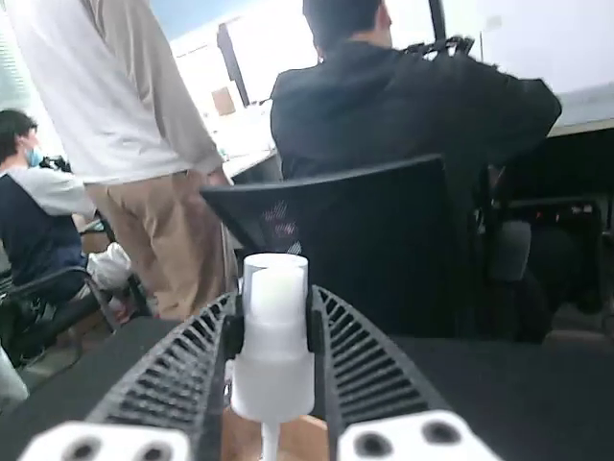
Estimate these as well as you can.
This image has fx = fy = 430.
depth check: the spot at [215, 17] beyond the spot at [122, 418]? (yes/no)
Yes

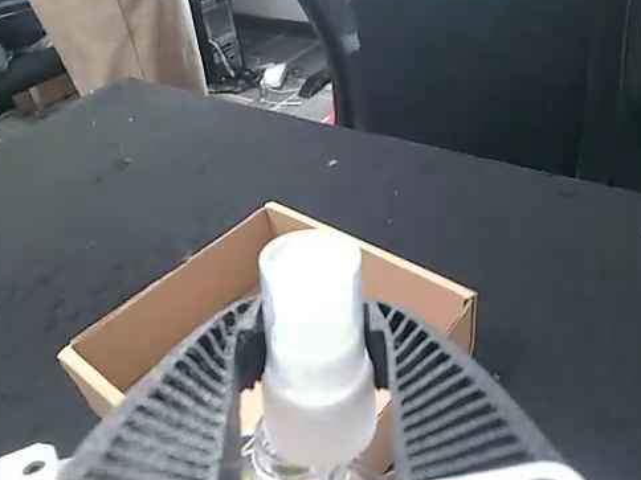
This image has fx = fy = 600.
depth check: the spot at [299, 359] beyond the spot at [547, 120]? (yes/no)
No

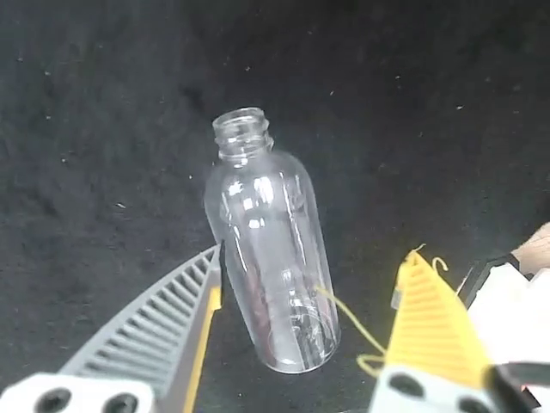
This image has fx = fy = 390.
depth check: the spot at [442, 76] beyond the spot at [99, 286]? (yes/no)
No

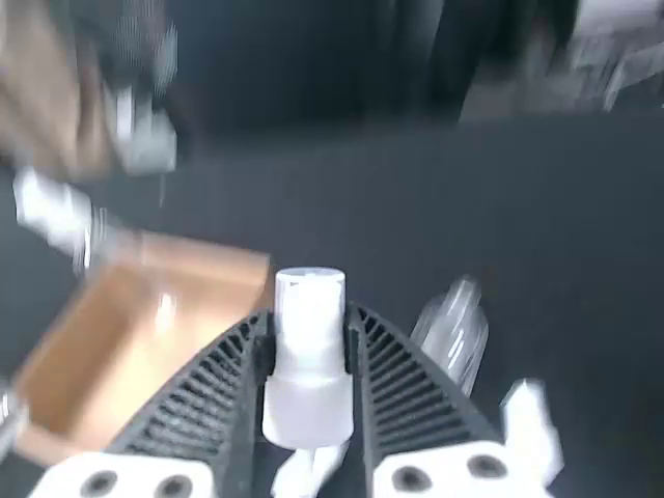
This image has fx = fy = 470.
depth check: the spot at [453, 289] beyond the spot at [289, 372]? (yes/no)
Yes

